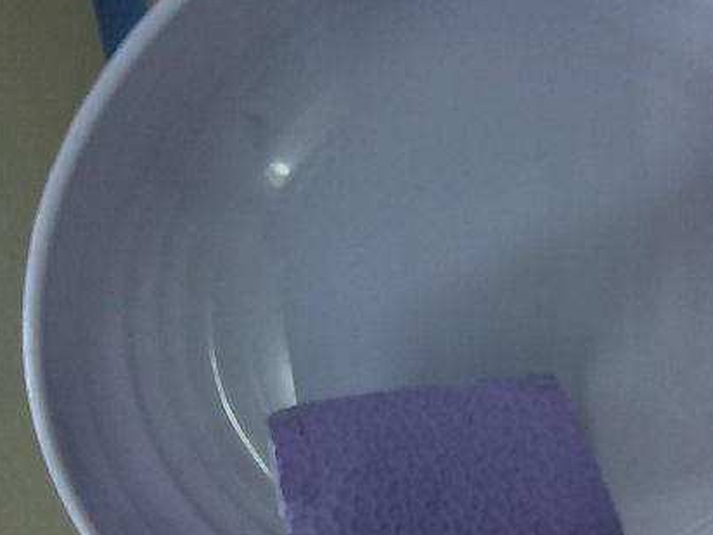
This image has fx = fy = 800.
Please tell me the depth of point (2, 9) as seen from the camera.
=> 15.5 centimetres
How far does the camera sit from point (82, 270)?
=> 15.5 centimetres
camera to point (208, 30) distance pls
=> 14.0 centimetres
Pick the farther one: point (199, 530) or point (125, 108).
=> point (199, 530)
Checking: how far is point (457, 284) from my camera right now?
=> 17.6 centimetres
Could you estimate how far point (61, 328) is from the camera?
=> 15.7 centimetres
